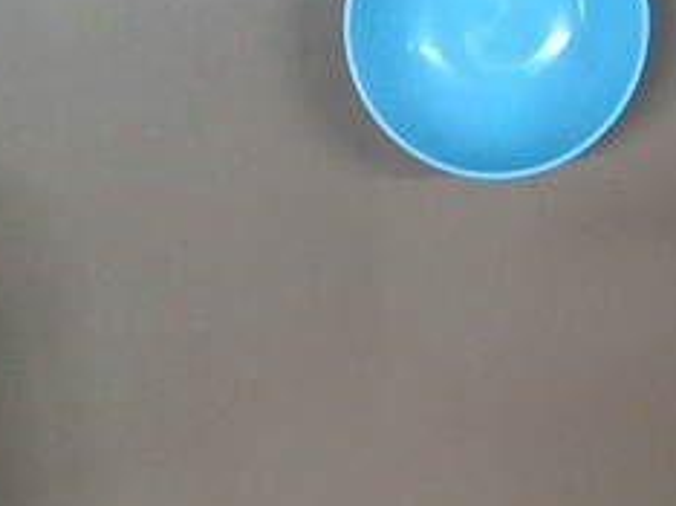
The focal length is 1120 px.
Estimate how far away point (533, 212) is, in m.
0.578
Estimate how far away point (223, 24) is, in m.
0.552
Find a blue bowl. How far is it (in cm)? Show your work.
Pixel: (498, 24)
Edges: (342, 26), (651, 26)
Size in pixels = 651 - 342 = 309 px
Actual size ~ 13.7 cm
Depth = focal length * actual size / size in pixels = 1120 * 13.7 / 309 = 49.7 cm
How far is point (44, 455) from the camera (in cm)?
61.8
